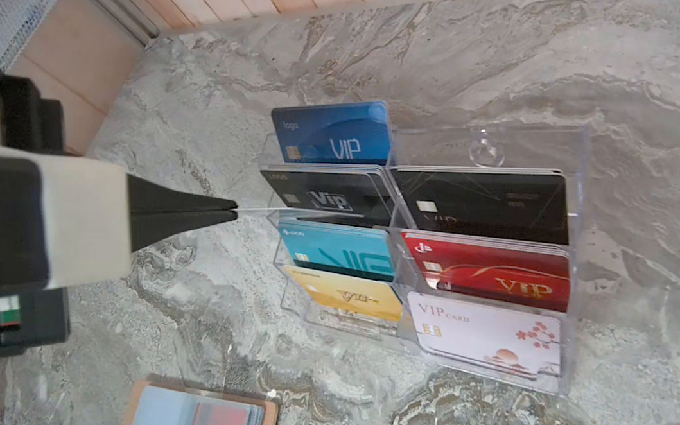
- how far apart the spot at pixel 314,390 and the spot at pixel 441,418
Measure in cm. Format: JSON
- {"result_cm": 10}
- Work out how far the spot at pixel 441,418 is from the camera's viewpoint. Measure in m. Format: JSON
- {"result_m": 0.26}
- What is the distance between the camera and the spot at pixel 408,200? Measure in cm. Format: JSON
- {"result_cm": 25}
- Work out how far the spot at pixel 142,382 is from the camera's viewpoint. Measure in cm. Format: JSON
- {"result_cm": 40}
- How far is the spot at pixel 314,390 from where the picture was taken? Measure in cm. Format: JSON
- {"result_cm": 31}
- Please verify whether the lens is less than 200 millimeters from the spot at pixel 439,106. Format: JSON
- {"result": false}
